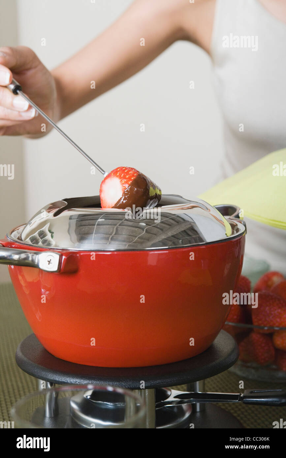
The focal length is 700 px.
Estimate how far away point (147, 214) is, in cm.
54.9
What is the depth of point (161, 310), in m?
0.525
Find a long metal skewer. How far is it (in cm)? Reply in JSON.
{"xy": [18, 91], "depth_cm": 69.0}
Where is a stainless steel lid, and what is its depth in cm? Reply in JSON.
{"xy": [129, 225], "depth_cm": 53.0}
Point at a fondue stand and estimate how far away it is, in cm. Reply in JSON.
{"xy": [138, 380], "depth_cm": 52.2}
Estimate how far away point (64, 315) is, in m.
0.533
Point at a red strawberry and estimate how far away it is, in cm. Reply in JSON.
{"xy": [128, 189], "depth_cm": 57.4}
